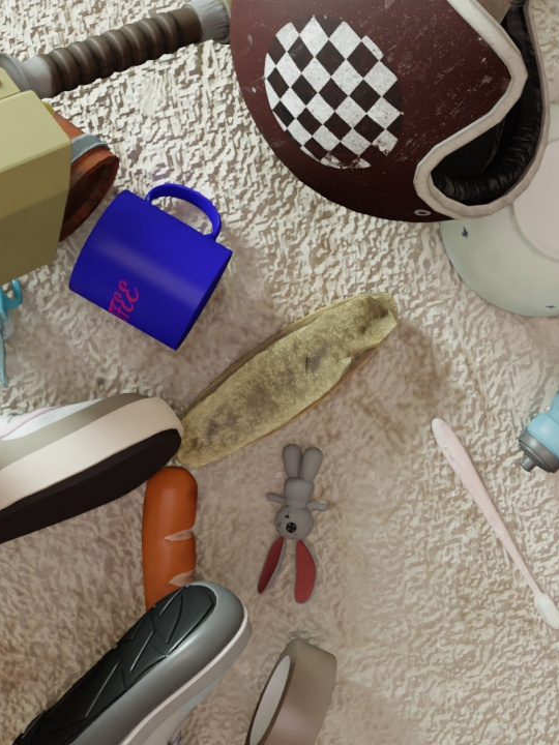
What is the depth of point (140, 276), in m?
0.62
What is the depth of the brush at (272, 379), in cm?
67.7
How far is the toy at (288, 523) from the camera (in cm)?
69.1
